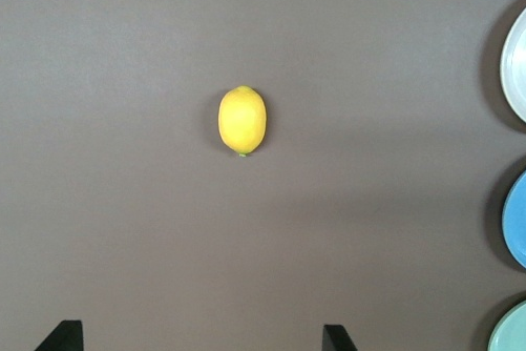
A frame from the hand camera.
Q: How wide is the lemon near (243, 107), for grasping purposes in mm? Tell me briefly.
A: A grasp on the lemon near (243, 107) requires a jaw opening of about 60 millimetres.
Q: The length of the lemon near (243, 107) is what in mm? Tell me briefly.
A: The longest visible dimension of the lemon near (243, 107) is 89 millimetres.
